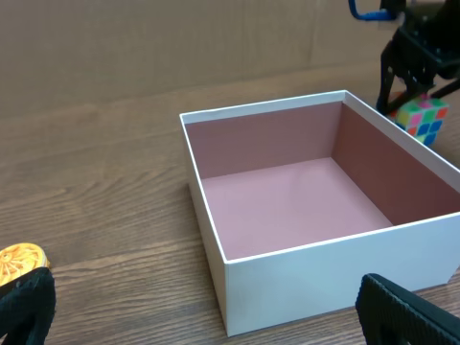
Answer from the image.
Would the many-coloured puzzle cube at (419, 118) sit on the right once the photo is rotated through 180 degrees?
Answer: no
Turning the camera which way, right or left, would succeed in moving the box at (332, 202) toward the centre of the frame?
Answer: right
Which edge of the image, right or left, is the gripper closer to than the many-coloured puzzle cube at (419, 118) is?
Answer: left
